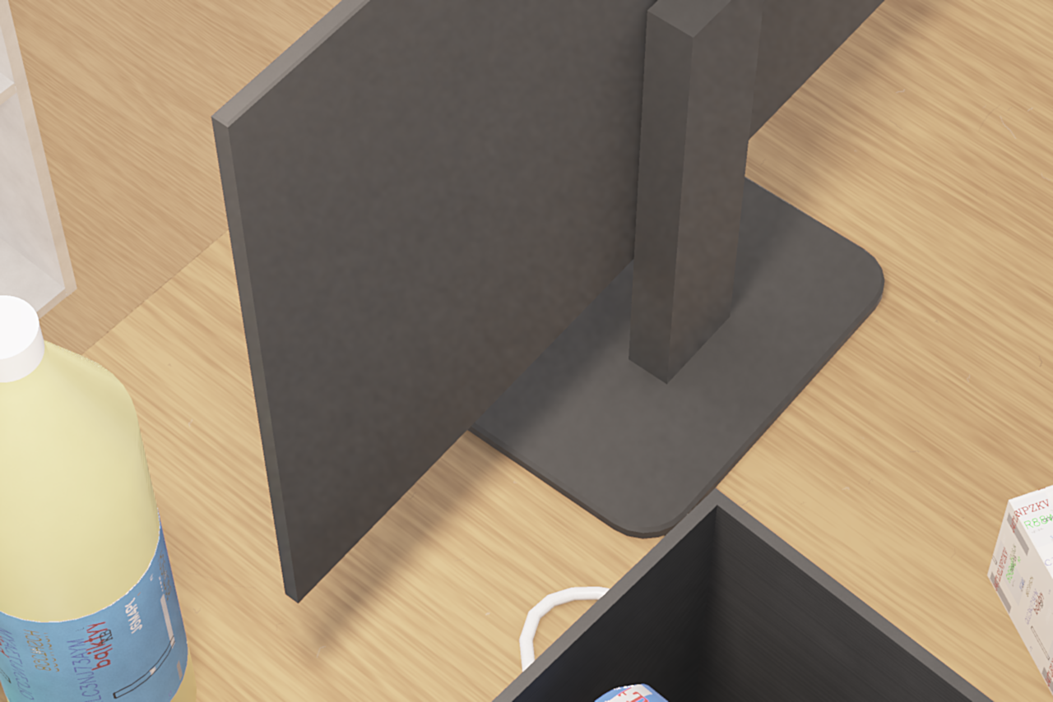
**How far apart are the monitor located at 498,228 and the surface at 840,6 in real space, point to point?
Options: 0.3 metres | 1.1 metres | 0.6 metres**
0.3 metres

**Report the point-to-point distance between the surface at 286,29 and the surface at 48,569.
Options: 0.8 metres | 0.4 metres | 1.5 metres**
1.5 metres

**Is the surface at 317,404 or the surface at 486,517 the nearer one?
Options: the surface at 317,404 | the surface at 486,517**
the surface at 317,404

**Next, the distance between the surface at 317,404 and the surface at 728,188.
Options: 0.3 metres | 0.7 metres | 0.4 metres | 1.0 metres**
0.3 metres

**What is the distance between the camera and the monitor located at 498,228?
Options: 1.7 metres | 1.2 metres**
1.2 metres

**Given 3 metres, is the surface at 728,188 nearer the camera than that?
Options: Yes | No**
Yes

